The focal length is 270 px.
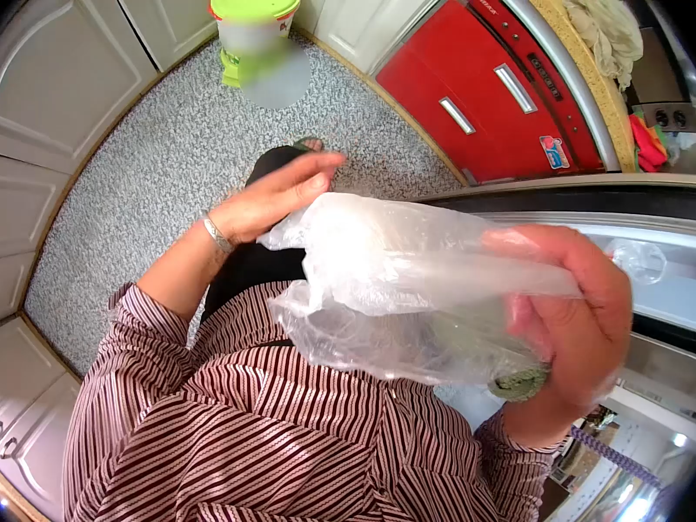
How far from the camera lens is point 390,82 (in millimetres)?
773

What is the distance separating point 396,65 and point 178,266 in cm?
84.0

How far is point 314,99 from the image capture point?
83.3 cm

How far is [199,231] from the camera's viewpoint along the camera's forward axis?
25.5 cm

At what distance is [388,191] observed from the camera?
95.0 centimetres

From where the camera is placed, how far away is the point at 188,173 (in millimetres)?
744

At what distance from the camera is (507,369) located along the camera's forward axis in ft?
0.42

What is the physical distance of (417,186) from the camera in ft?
3.23

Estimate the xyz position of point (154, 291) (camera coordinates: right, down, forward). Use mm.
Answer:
(-212, 34, 237)

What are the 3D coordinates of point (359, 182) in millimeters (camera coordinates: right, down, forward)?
(42, -278, 922)

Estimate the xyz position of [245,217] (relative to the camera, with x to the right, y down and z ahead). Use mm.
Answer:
(-104, -45, 258)

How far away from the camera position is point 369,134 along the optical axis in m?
0.91

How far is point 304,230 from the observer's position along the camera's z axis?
266mm
